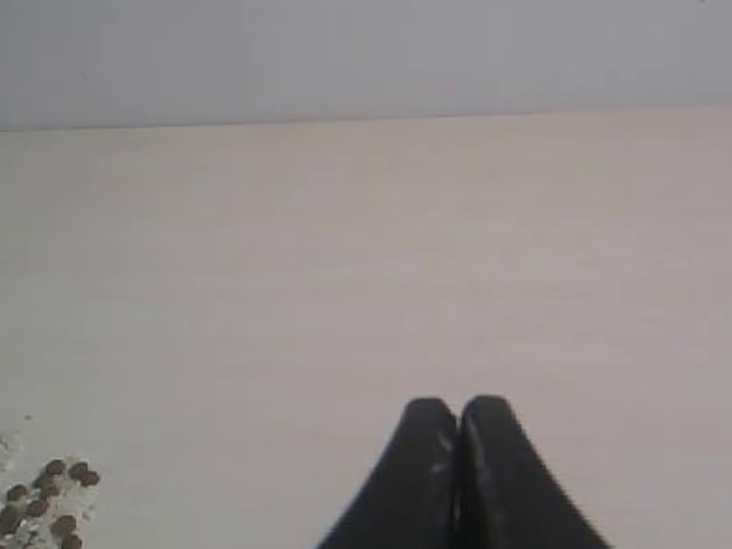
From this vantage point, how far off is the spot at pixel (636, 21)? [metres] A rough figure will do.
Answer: 0.62 metres.
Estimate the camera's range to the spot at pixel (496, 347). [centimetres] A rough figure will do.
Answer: 45 centimetres.
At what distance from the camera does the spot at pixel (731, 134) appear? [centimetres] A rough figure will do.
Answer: 61 centimetres.
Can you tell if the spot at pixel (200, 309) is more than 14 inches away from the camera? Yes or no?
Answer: Yes.
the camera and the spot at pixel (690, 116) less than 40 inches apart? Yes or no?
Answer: Yes.
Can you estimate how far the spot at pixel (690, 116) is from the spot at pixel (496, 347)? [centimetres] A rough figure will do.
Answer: 30 centimetres.
